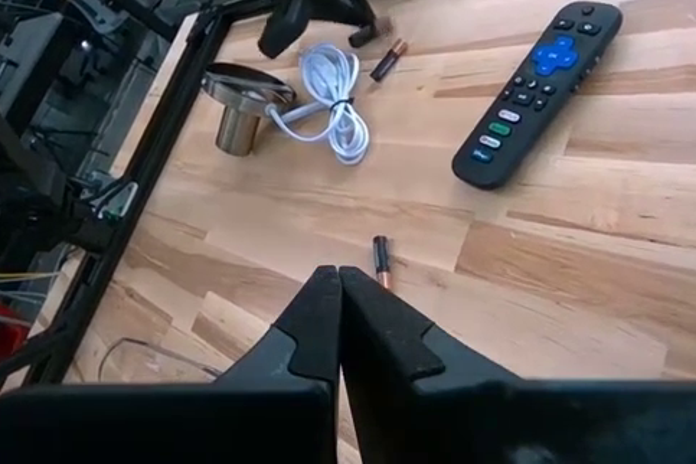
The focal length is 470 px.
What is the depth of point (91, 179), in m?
0.747
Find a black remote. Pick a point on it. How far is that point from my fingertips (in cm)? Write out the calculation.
Where the fingertips would meet: at (343, 285), depth ≈ 10.9 cm
Black remote: at (567, 54), depth ≈ 29.8 cm
Forward = object depth - fingertip depth = 29.8 - 10.9 = 18.9 cm
Right of the fingertips ≈ 16.2 cm
Down from the fingertips ≈ -11.6 cm
Total distance = sqrt(forward^2 + right^2 + down^2) = sqrt(18.9^2 + 16.2^2 + (-11.6)^2) = 27.5 cm
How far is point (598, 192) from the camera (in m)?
0.273
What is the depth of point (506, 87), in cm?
31.9
